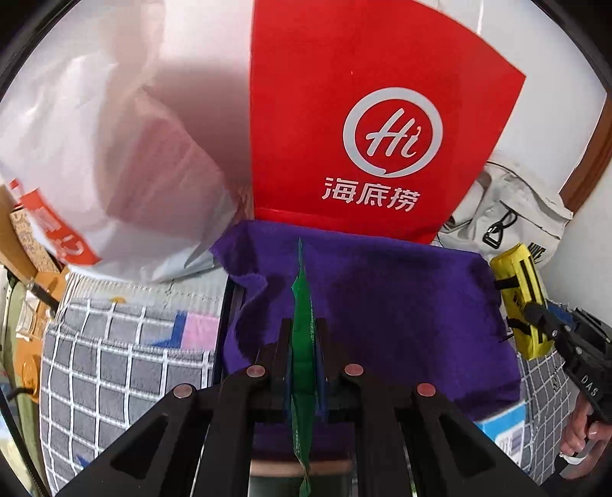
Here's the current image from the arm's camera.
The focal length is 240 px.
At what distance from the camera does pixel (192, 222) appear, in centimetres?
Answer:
18.7
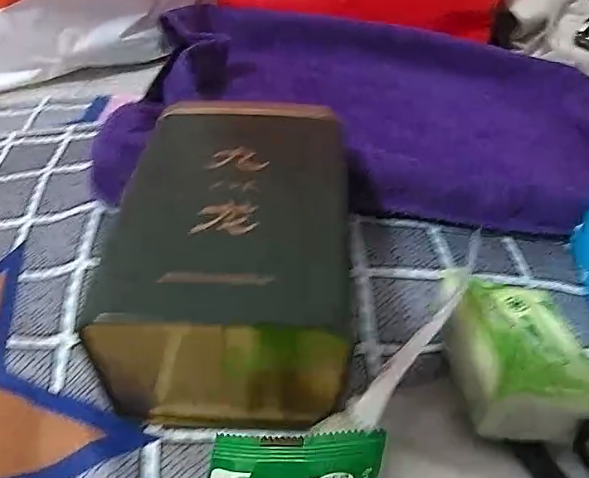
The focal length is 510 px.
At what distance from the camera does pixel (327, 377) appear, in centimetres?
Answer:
14.7
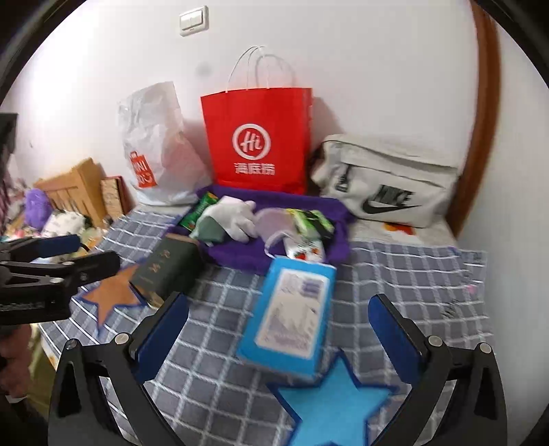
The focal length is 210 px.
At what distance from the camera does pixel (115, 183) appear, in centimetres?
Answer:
69.5
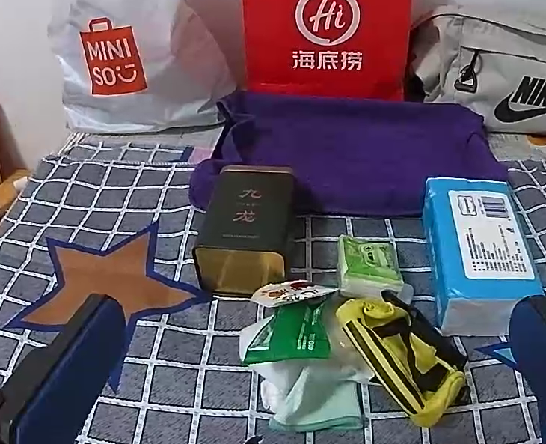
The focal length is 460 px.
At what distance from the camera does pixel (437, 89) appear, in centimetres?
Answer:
63.1
